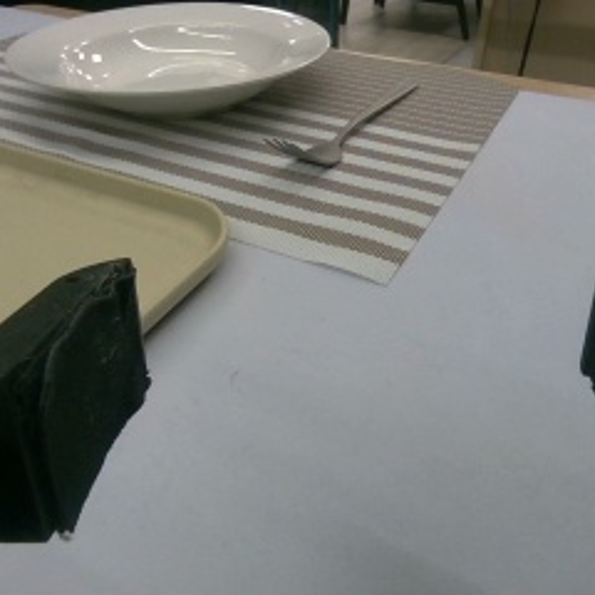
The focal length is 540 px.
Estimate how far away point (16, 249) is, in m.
0.233
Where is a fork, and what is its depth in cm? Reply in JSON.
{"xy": [321, 154], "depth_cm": 31.2}
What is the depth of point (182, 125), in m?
0.344
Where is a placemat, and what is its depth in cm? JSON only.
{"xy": [343, 216], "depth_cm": 26.1}
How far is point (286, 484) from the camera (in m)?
0.152
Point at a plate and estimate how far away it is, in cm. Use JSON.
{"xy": [172, 60], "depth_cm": 41.8}
